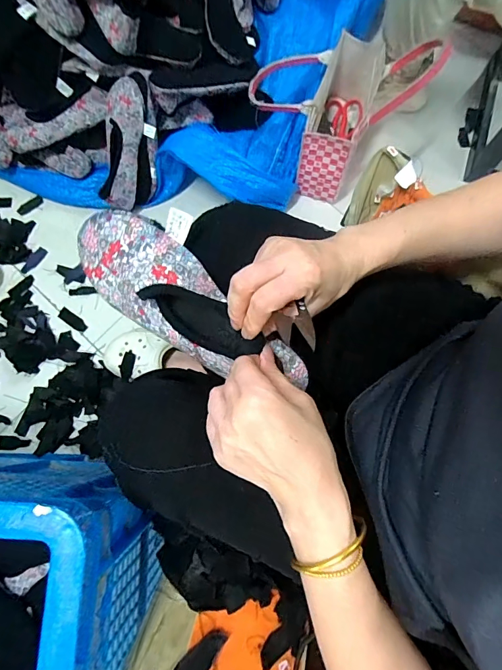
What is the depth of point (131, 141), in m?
0.807
